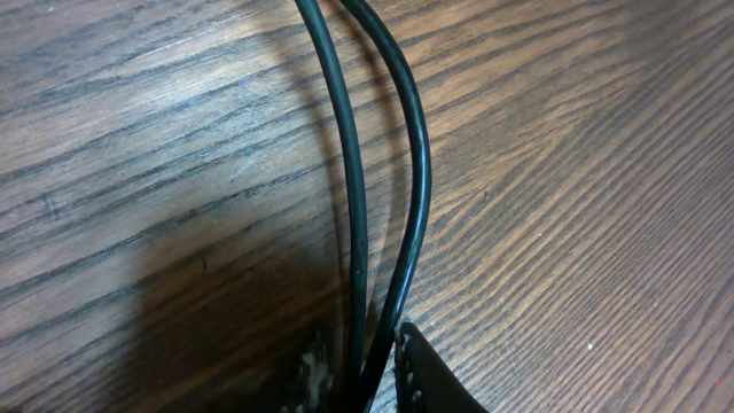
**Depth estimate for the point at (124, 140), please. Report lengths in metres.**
0.085 m

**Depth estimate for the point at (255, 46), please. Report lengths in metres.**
0.096 m

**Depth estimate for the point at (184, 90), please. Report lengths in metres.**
0.090 m

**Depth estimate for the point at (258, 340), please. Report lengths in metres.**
0.093 m

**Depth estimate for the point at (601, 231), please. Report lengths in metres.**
0.133 m

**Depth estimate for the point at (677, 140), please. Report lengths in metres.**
0.149 m

